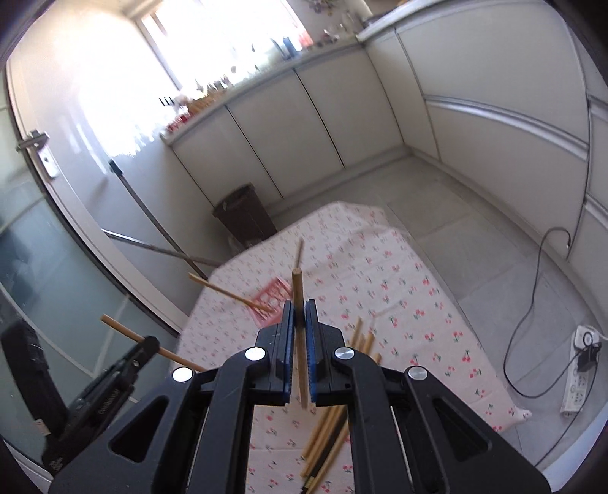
Relative to the camera, pixel column 304, row 98 sits at a depth of 1.03m.
Of the two, pixel column 379, row 58 and pixel column 167, row 329, the farther is pixel column 379, row 58.
Looking at pixel column 215, row 325 and pixel column 321, row 125, what sits nearer the lens is pixel column 215, row 325.
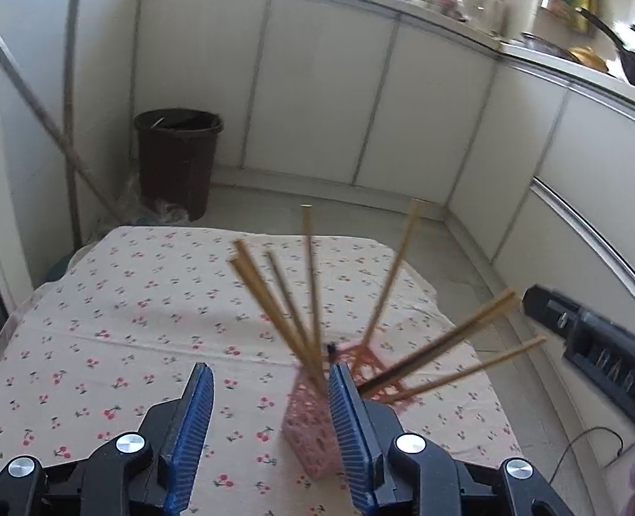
Relative to the camera, pixel column 329, row 242 sits at a depth of 0.62m.
Looking at pixel column 106, row 258 and pixel column 487, row 79, what sits nearer the lens is pixel column 106, row 258.
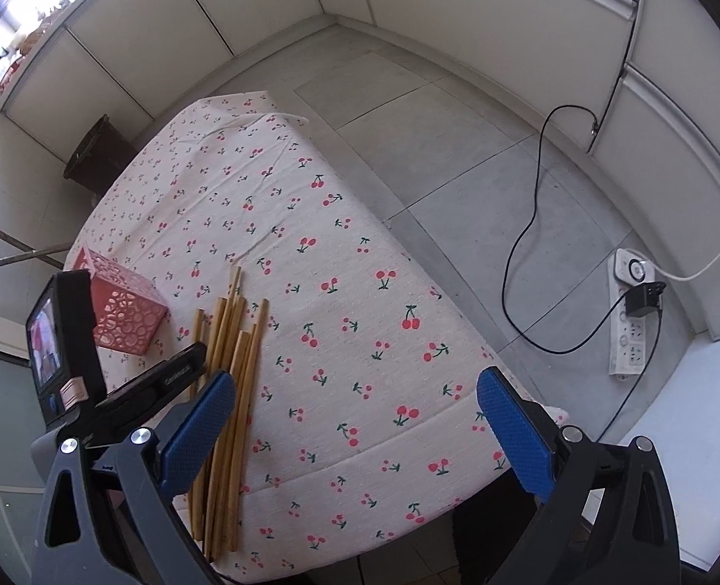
Relative to the camera, pixel column 260, row 58 sits at a depth of 0.88m.
Looking at pixel column 400, row 45 and pixel column 402, row 298, what sits nearer the lens is pixel column 402, row 298.
